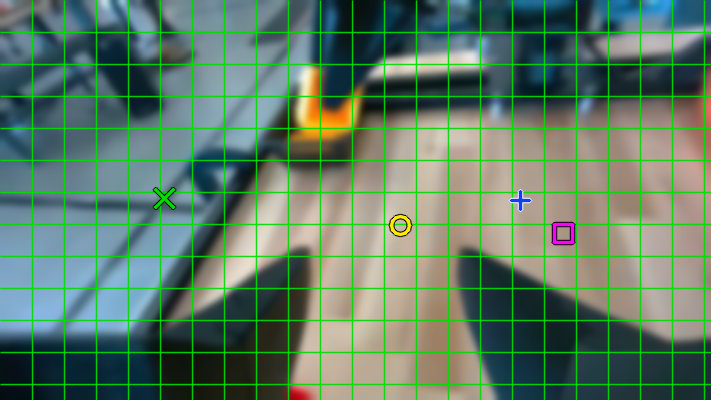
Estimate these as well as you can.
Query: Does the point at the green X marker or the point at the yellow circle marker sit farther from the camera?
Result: The point at the green X marker
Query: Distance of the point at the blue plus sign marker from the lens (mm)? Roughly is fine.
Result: Roughly 366mm
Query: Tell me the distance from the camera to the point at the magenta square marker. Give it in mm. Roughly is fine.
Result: Roughly 327mm
